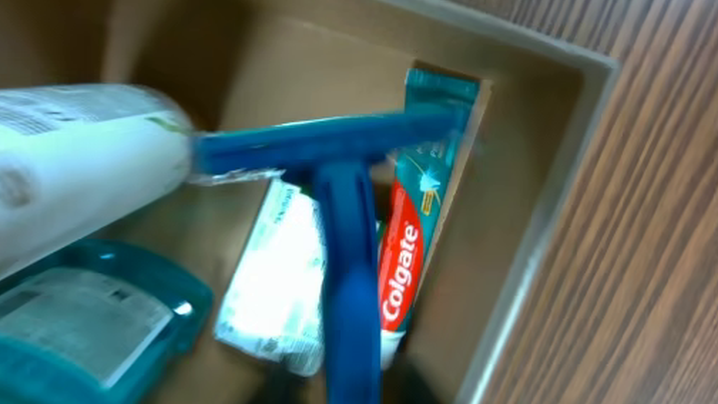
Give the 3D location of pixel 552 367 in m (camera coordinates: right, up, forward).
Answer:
(0.107, -0.092, 0.254)

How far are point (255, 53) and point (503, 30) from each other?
130 mm

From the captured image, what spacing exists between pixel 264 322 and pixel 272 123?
9.5 centimetres

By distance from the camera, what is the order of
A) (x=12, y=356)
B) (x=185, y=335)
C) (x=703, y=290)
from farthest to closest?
(x=703, y=290) → (x=185, y=335) → (x=12, y=356)

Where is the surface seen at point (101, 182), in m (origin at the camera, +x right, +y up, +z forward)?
(-0.069, 0.005, 0.123)

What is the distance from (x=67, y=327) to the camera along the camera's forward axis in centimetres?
15.9

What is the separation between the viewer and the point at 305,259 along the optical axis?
0.687ft

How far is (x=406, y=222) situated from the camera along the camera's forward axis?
0.705 feet

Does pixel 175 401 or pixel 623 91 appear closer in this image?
pixel 623 91

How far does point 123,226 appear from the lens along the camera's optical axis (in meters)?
0.234

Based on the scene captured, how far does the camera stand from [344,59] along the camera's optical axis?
0.217 meters

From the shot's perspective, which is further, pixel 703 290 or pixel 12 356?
pixel 703 290

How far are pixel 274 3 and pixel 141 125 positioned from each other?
87 millimetres

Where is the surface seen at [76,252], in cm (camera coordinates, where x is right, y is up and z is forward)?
(-13.1, -2.4, 21.0)

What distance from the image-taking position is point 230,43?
21.5cm

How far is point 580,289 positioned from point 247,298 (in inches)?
6.75

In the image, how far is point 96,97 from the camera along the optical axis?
147 mm

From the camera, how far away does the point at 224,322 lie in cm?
21.7

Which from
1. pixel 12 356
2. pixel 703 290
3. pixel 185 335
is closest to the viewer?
pixel 12 356

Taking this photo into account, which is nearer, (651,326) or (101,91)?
(101,91)

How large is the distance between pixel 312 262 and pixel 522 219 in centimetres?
10.1

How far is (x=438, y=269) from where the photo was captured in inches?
9.33
